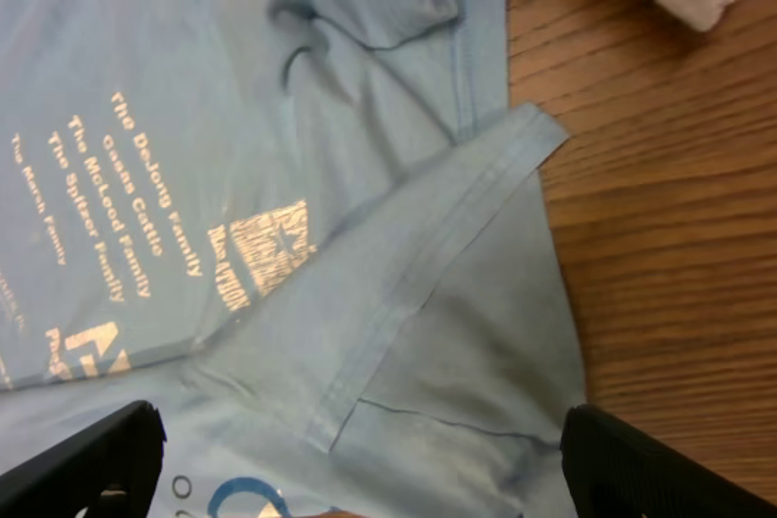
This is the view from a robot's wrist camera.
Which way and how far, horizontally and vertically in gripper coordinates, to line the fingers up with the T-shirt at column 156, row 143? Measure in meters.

Left 0.117 meters and up 0.021 meters.

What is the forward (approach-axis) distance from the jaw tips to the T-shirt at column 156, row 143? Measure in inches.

~7.6 inches.

